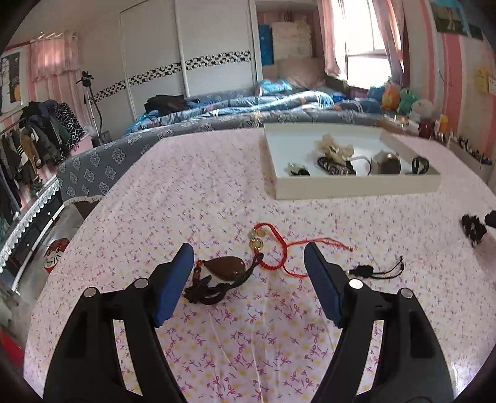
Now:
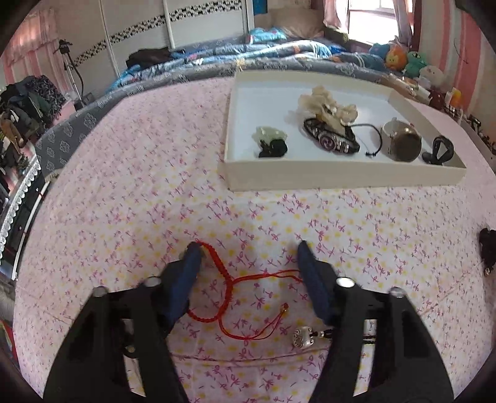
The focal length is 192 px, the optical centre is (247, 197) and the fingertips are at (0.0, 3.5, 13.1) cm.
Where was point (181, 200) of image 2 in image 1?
[243, 205]
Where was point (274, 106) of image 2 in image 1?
[296, 149]
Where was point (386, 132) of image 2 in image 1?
[374, 161]
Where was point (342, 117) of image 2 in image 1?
[343, 153]
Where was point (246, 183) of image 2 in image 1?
[287, 194]
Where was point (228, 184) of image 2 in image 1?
[275, 196]
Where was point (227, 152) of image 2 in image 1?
[276, 173]
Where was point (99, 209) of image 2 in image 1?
[170, 212]
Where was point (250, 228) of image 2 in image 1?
[293, 217]
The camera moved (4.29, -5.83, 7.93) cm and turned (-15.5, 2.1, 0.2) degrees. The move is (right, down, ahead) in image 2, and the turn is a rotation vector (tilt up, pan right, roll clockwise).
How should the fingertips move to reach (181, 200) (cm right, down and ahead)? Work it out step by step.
In image 1: (243, 205)
Lens distortion: small
Corrected for the turn = (243, 205) rotated by (15.5, -2.1, -0.2) degrees = (236, 152)
Shift in x = 236 − 181 = 55 px
Pixels from centre = 236 − 247 = -11 px
Depth = (focal length × move right − pixels from centre × move ahead) / shift = (192 × 4.29 − (-11) × 7.93) / 55 = (823.68 − (-87.23)) / 55 = 910.91 / 55 = 16.6 cm
Right of the camera ≈ -6.0 cm
Down from the camera ≈ 0.3 cm
From the fingertips = (right, down, depth) − fingertips = (-6.0, 0.3, 16.6) − (0.0, 3.5, 13.1) = (-6.0, -3.2, 3.5) cm
Between the fingers? no
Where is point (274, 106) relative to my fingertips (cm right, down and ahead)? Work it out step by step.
In image 1: (296, 149)
Lens distortion: small
Corrected for the turn = (296, 149) rotated by (15.5, -2.1, -0.2) degrees = (293, 89)
Shift in x = 293 − 274 = 19 px
Pixels from centre = 293 − 247 = 46 px
Depth = (focal length × move right − pixels from centre × move ahead) / shift = (192 × 4.29 − 46 × 7.93) / 19 = (823.68 − 364.78) / 19 = 458.9 / 19 = 24.2 cm
Right of the camera ≈ 3.7 cm
Down from the camera ≈ -12.6 cm
From the fingertips = (right, down, depth) − fingertips = (3.7, -12.6, 24.2) − (0.0, 3.5, 13.1) = (3.7, -16.1, 11.1) cm
Between the fingers? no
